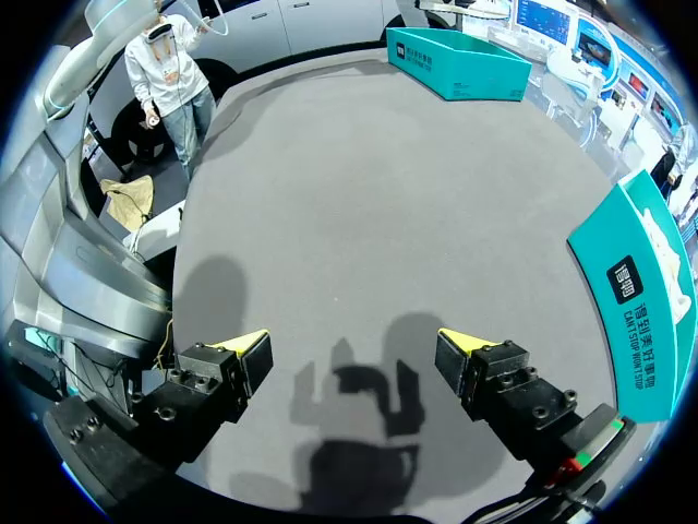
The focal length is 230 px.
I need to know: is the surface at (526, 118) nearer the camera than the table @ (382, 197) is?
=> No
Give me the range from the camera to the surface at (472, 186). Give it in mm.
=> Roughly 307 millimetres
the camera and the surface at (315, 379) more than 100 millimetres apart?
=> Yes
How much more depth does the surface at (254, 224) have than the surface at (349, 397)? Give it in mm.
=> Roughly 116 millimetres
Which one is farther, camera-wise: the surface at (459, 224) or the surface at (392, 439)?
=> The surface at (459, 224)
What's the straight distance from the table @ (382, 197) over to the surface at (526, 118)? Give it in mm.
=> Roughly 495 millimetres
